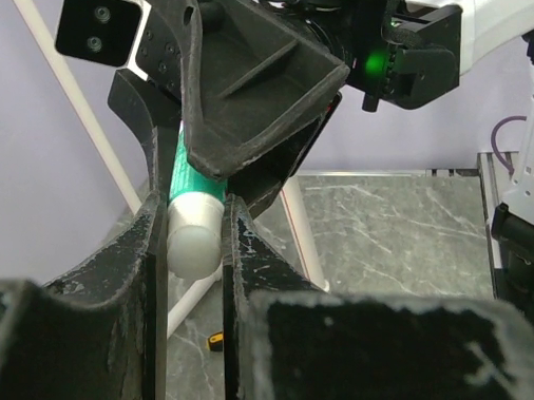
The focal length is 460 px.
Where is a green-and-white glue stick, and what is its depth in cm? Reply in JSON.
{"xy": [194, 193], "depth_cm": 13.6}
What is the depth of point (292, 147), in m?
0.20
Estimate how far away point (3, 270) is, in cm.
74.9
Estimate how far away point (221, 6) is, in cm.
19.5
